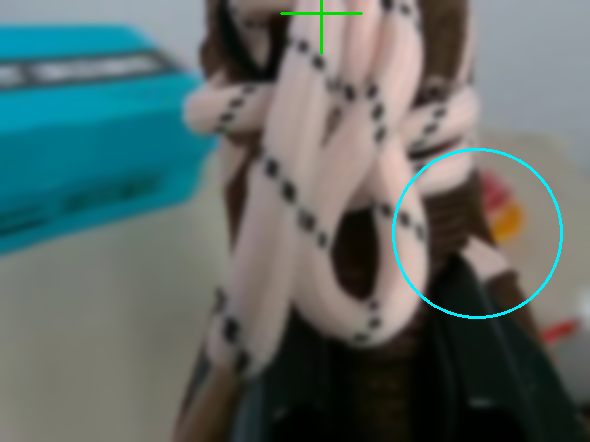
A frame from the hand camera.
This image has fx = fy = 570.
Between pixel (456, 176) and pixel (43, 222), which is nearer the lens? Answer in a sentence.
Comparing pixel (43, 222) and pixel (456, 176), the smaller distance from the camera belongs to pixel (456, 176).

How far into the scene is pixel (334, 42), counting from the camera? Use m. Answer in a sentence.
Along the camera's viewing axis, pixel (334, 42) is 0.062 m out.

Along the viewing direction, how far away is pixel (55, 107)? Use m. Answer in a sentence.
In this image, the depth of pixel (55, 107) is roughly 0.329 m.

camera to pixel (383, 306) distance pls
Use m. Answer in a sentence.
In camera coordinates, pixel (383, 306) has a depth of 0.063 m.

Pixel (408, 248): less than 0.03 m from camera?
nope

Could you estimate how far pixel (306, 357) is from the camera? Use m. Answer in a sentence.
Measured from the camera, pixel (306, 357) is 0.059 m away.

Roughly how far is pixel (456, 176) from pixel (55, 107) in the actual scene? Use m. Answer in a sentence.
The Euclidean distance from pixel (456, 176) to pixel (55, 107) measures 0.307 m.

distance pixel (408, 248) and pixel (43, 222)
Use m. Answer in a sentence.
In the real scene, pixel (408, 248) and pixel (43, 222) are separated by 0.333 m, point to point.

